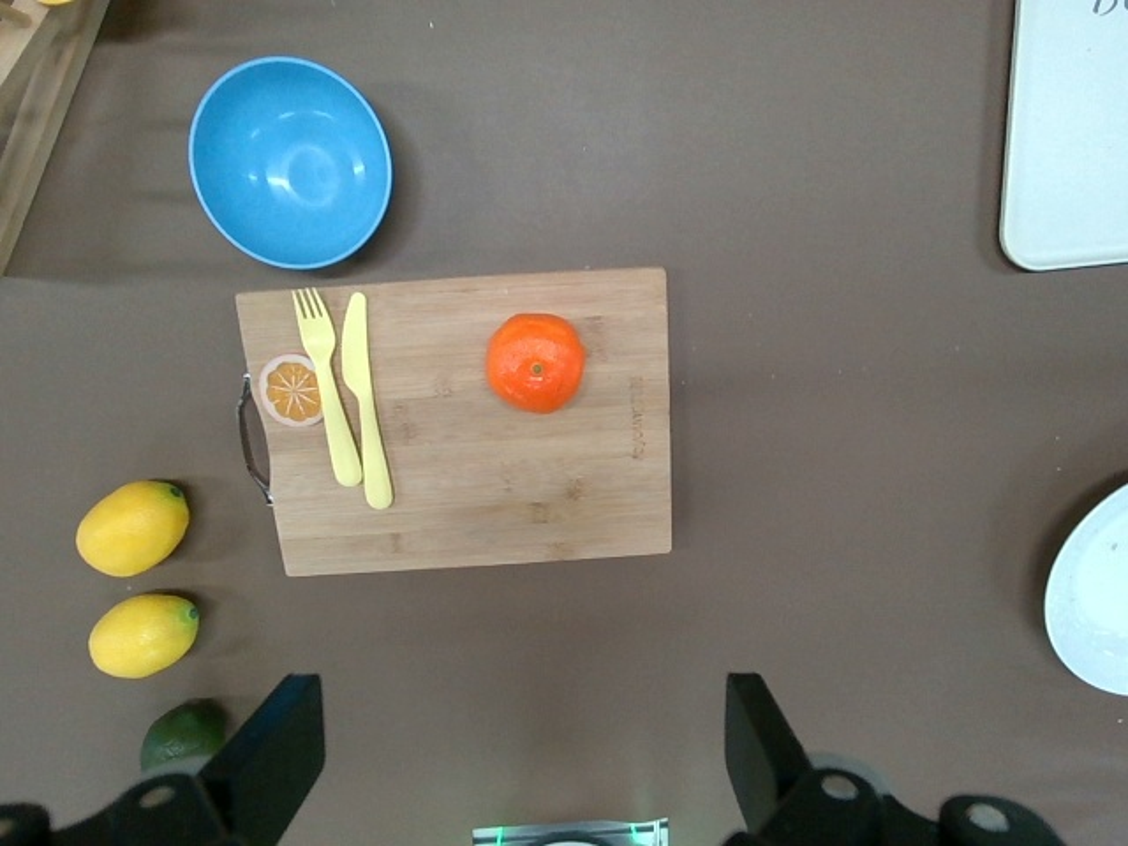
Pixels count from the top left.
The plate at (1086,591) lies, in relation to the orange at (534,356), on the right side of it in the image.
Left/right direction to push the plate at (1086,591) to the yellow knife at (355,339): left.
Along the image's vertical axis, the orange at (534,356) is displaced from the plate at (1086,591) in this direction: up.
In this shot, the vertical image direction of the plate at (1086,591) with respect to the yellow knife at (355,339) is down.
